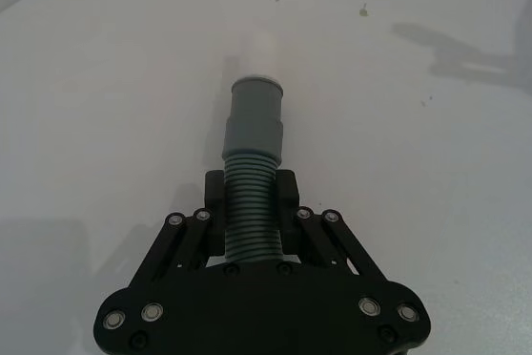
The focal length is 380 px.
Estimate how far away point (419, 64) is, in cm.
19.9
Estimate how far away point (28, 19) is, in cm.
24.3
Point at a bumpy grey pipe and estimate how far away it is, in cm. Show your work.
Pixel: (253, 135)
Edges: (225, 169), (276, 169)
Span in pixels = 276 − 225 = 51 px
Actual span ≈ 2.1 cm
Depth = focal length × actual span ÷ span in pixels = 380 × 2.1 ÷ 51 = 15.6 cm
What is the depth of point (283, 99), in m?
0.20
